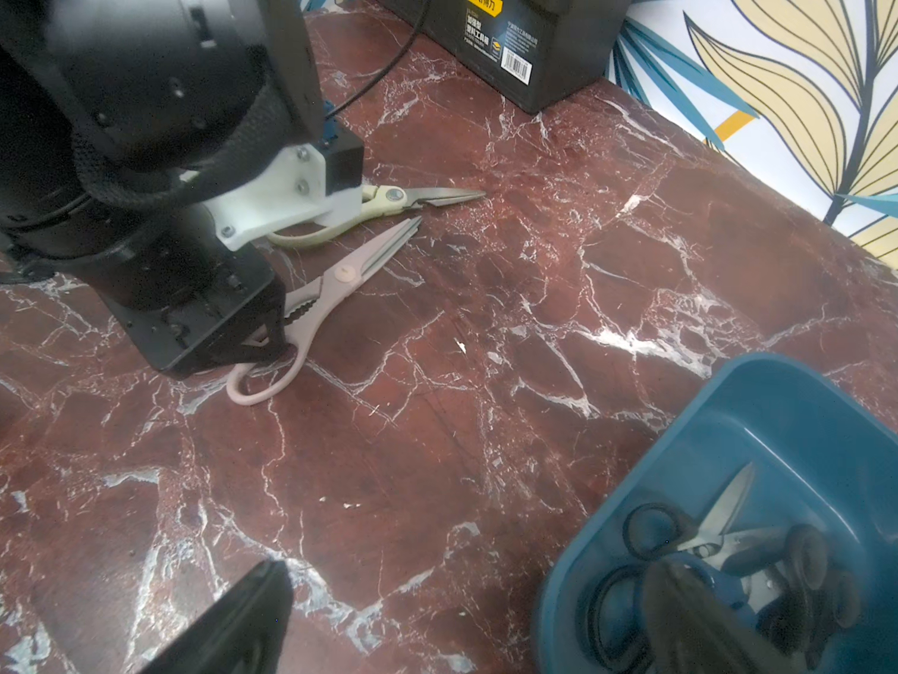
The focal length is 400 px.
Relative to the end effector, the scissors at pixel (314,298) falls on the left.
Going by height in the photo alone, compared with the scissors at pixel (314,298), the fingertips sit lower.
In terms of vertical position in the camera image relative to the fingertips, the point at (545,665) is further down.
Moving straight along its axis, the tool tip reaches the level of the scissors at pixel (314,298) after 226 mm.
